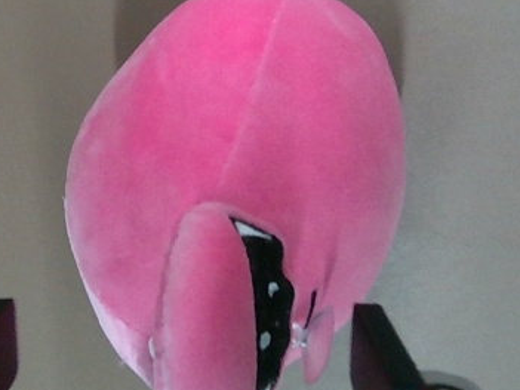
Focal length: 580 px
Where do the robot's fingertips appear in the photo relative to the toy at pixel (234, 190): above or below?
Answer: below
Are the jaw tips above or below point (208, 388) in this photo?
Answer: above
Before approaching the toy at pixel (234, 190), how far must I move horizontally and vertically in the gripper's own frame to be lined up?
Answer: 1.5 cm right, 4.0 cm up
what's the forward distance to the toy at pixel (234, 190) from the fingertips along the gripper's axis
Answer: 1.7 cm
